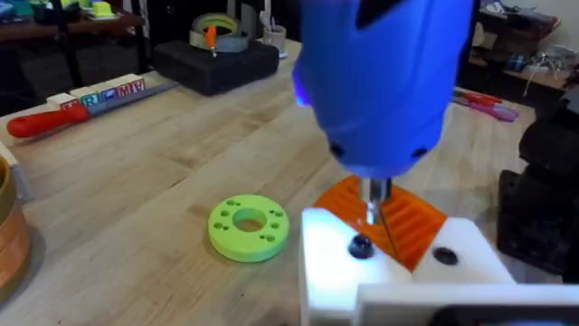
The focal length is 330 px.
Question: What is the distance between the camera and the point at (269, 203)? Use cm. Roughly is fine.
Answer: 39cm

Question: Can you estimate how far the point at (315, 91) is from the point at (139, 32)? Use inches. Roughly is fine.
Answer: 116in

